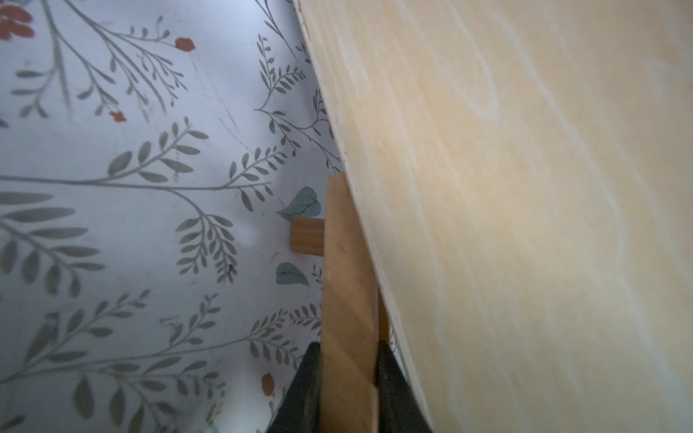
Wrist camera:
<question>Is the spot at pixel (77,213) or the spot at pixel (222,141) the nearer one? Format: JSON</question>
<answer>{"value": "spot at pixel (77,213)"}</answer>
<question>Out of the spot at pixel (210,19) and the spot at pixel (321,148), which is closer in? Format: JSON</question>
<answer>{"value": "spot at pixel (210,19)"}</answer>
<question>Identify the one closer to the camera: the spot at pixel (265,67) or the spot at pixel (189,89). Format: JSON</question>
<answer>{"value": "spot at pixel (189,89)"}</answer>
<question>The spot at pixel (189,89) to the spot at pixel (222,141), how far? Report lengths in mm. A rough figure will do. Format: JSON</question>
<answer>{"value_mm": 23}</answer>
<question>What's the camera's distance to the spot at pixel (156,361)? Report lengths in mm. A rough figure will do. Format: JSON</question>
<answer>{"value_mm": 85}</answer>
